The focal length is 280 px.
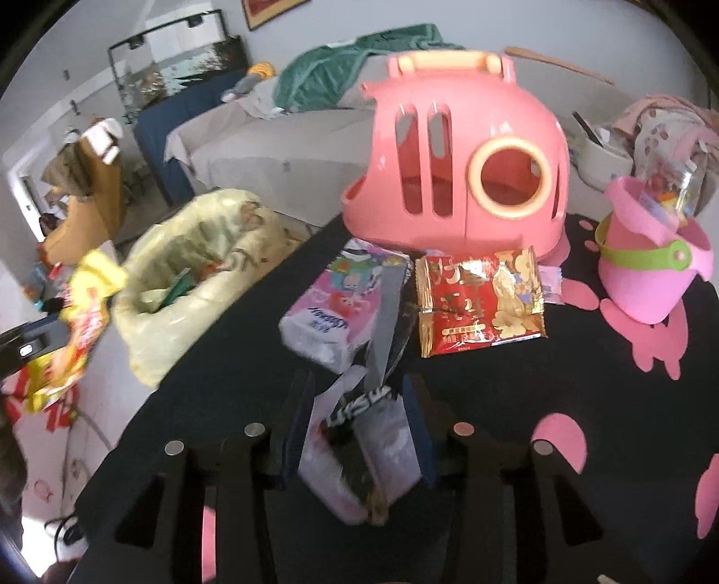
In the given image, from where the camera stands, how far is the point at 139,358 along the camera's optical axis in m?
0.212

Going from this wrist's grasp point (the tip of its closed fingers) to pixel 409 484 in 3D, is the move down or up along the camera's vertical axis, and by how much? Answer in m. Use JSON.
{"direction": "down", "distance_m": 0.055}

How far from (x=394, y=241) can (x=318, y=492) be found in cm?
18.5

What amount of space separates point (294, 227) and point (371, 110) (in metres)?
0.649

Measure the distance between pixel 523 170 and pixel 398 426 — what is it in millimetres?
276

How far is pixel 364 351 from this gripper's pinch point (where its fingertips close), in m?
0.047

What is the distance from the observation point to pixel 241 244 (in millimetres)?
253

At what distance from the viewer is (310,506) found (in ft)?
0.388

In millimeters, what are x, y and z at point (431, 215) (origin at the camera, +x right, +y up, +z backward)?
(53, 64, -186)

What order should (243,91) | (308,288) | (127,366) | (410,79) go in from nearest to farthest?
(410,79), (308,288), (127,366), (243,91)

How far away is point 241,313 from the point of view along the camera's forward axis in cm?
22.8

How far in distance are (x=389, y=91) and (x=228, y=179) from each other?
1236 millimetres

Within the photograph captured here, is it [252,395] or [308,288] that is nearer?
[252,395]

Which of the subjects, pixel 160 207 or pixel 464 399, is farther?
pixel 160 207

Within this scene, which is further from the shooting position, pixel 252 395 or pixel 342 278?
pixel 342 278

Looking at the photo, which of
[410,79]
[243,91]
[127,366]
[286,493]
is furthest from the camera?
[243,91]

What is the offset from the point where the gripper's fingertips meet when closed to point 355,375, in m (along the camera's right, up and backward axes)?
(-0.002, -0.006, -0.038)

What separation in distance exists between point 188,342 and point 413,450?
20.4cm

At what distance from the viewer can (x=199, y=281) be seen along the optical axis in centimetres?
38.6

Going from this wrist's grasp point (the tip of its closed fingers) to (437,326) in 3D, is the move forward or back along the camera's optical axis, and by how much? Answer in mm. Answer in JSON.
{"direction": "forward", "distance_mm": 41}

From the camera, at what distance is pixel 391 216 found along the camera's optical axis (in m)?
0.203

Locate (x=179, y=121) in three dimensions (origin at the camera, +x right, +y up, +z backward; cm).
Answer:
(-122.1, 126.4, -128.5)

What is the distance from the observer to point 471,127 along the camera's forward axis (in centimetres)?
13.4

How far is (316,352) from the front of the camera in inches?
6.99

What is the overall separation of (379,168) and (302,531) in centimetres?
23.1

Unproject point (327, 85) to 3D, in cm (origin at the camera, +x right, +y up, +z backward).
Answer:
(-14.9, 110.5, -105.7)

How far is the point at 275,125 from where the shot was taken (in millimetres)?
1098
